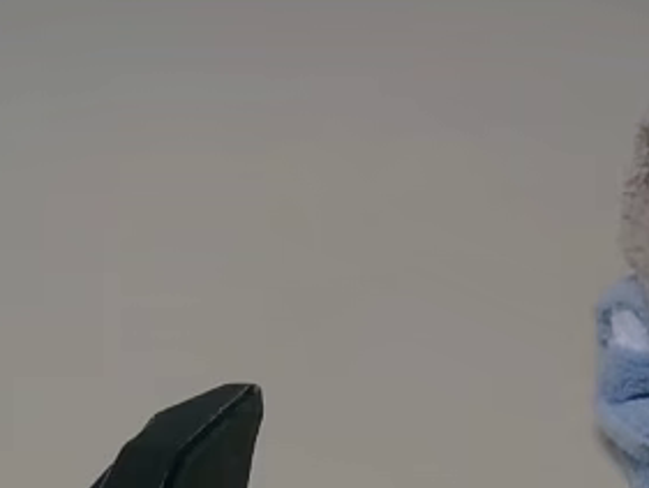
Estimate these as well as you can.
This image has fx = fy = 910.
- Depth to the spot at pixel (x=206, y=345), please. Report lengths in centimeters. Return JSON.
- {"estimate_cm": 28.3}
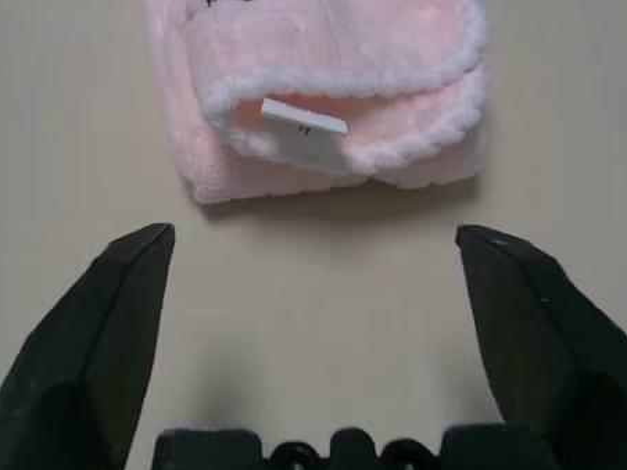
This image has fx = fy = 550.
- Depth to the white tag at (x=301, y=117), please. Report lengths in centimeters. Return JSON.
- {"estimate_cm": 16.0}
